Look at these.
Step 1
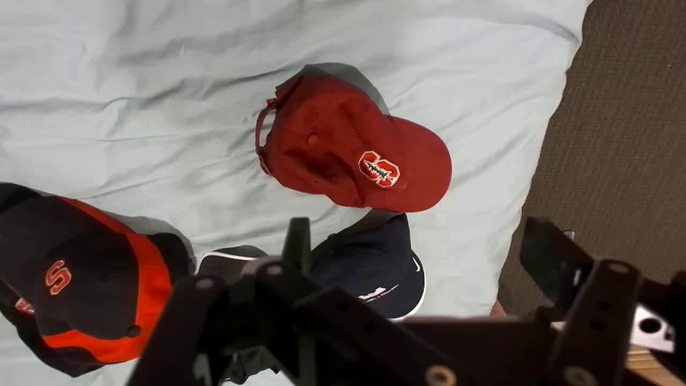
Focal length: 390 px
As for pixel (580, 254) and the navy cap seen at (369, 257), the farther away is the navy cap seen at (369, 257).
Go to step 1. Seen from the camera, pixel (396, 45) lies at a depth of 18.6 in.
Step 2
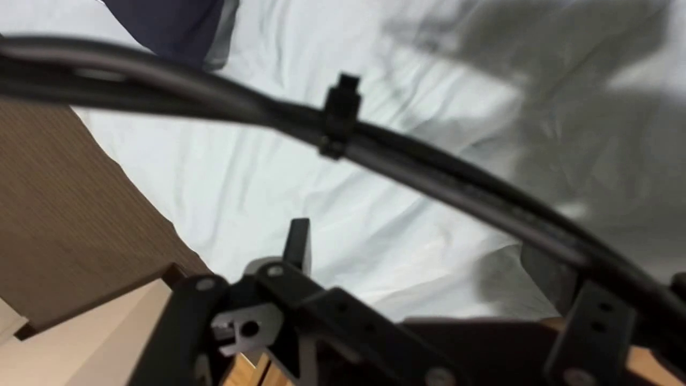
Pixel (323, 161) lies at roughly 16.9 in from the camera.
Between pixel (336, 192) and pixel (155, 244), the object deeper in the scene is pixel (155, 244).
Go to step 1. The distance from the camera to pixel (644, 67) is 55.0 in.
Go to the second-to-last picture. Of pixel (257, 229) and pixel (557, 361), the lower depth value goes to pixel (557, 361).
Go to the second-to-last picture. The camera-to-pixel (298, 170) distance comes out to 18.1 in.
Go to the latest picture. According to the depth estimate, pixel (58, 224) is 68.8 in from the camera.
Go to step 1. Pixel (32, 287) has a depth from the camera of 18.9 in.
